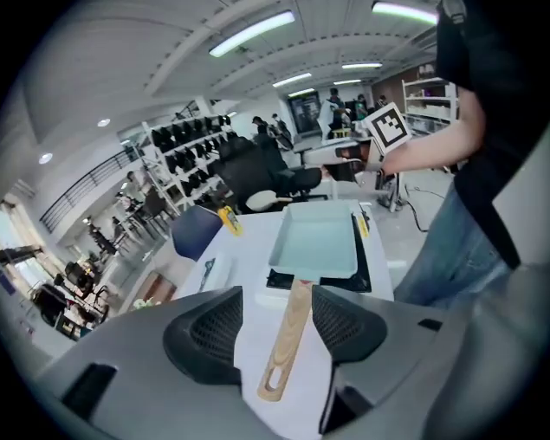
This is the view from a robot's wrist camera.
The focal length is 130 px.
Next, the distance between the handle at (287, 339) and the pan at (317, 240). Tell me briefly.
Answer: Just about 0.22 metres.
What is the depth value of the pan at (317, 240)? Tell me briefly.
Answer: It's roughly 0.30 metres from the lens.
which is deeper the handle at (287, 339) or the point at (262, 177)
Tell me briefly.
Answer: The point at (262, 177) is further away.
